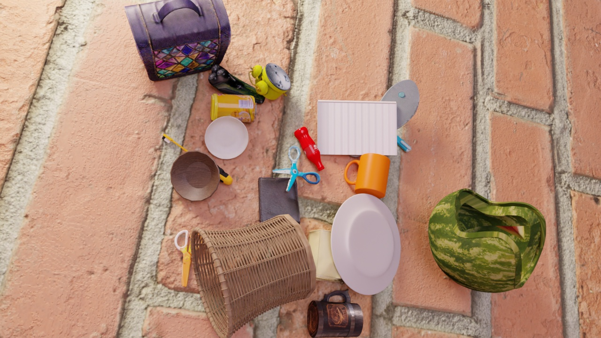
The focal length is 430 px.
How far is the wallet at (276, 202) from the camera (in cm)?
104.4
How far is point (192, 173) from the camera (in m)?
0.972
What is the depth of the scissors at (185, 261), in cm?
95.7
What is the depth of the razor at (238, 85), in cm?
107.2
